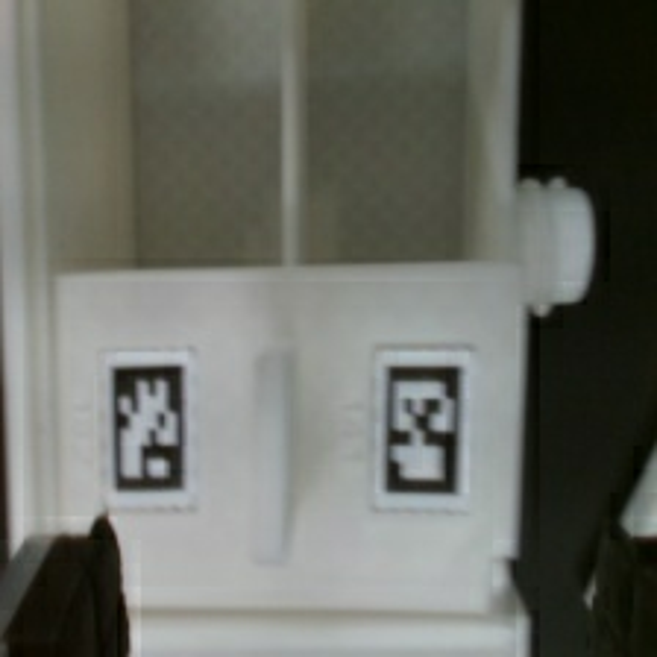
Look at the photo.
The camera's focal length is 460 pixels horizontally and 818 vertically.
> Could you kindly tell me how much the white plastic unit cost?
Sorry, the photo can't tell.
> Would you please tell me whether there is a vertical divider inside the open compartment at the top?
Yes, a thin vertical divider runs through the compartment.
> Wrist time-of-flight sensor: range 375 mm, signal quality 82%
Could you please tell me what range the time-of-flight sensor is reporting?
The time-of-flight sensor is reporting a range of 375 mm.
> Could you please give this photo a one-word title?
Markers
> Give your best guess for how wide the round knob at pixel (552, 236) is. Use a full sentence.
To fit around the round knob at pixel (552, 236), the fingers should spread 2.2 cm.
